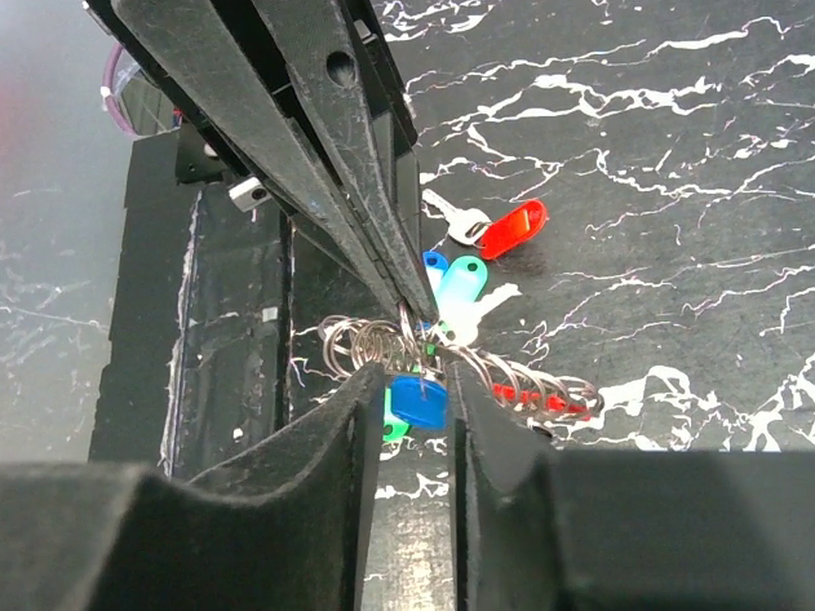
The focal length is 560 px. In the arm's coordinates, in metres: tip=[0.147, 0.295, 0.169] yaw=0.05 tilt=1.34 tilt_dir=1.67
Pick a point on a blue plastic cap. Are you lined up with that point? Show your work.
Blue plastic cap: at (419, 402)
Where the gripper would land, going straight down: (482, 474)
Gap right in the picture ≈ -0.009 m
Gap up in the picture ≈ 0.005 m
Picture right, in the arm's axes = (cos(yaw), sin(yaw)) = (cos(0.05), sin(0.05)) = (0.999, 0.050)
Picture up, in the arm's axes = (-sin(yaw), cos(yaw)) = (-0.050, 0.999)
Move = gap right * picture right + gap up * picture up = -0.009 * (0.999, 0.050) + 0.005 * (-0.050, 0.999) = (-0.009, 0.005) m
Goal = tip + move = (0.147, 0.295) + (-0.009, 0.005) = (0.138, 0.300) m
Length of the move = sqrt((-0.009)^2 + 0.005^2) = 0.010 m
Lined up (within 0.02 m)? 0.010 < 0.02, so yes
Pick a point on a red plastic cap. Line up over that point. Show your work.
Red plastic cap: at (514, 226)
Where the gripper would land, going straight down: (482, 474)
Gap right in the picture ≈ 0.026 m
Gap up in the picture ≈ 0.130 m
Picture right, in the arm's axes = (cos(yaw), sin(yaw)) = (cos(0.05), sin(0.05)) = (0.999, 0.050)
Picture up, in the arm's axes = (-sin(yaw), cos(yaw)) = (-0.050, 0.999)
Move = gap right * picture right + gap up * picture up = 0.026 * (0.999, 0.050) + 0.130 * (-0.050, 0.999) = (0.019, 0.131) m
Goal = tip + move = (0.147, 0.295) + (0.019, 0.131) = (0.166, 0.426) m
Length of the move = sqrt(0.019^2 + 0.131^2) = 0.132 m
Already lined up (within 0.02 m)? 0.132 >= 0.02, so no
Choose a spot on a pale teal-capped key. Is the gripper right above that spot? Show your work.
Pale teal-capped key: at (463, 282)
Where the gripper would land, going straight down: (482, 474)
Gap right in the picture ≈ -0.007 m
Gap up in the picture ≈ 0.106 m
Picture right, in the arm's axes = (cos(yaw), sin(yaw)) = (cos(0.05), sin(0.05)) = (0.999, 0.050)
Picture up, in the arm's axes = (-sin(yaw), cos(yaw)) = (-0.050, 0.999)
Move = gap right * picture right + gap up * picture up = -0.007 * (0.999, 0.050) + 0.106 * (-0.050, 0.999) = (-0.012, 0.106) m
Goal = tip + move = (0.147, 0.295) + (-0.012, 0.106) = (0.135, 0.401) m
Length of the move = sqrt((-0.012)^2 + 0.106^2) = 0.107 m
Lined up (within 0.02 m)? 0.107 >= 0.02, so no
